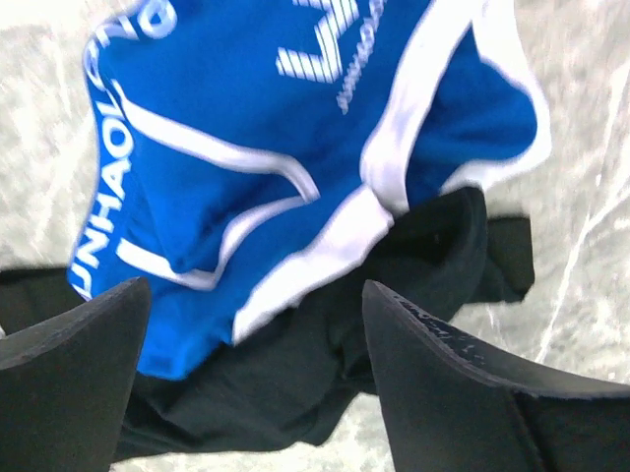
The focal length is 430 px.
(1) Is the black cloth near (263, 398) down or up from the blue fabric near (196, 74), going by the image?
Solution: down
(2) Would you say the blue fabric near (196, 74) sits to the left of the claw? Return a boolean.
Solution: true
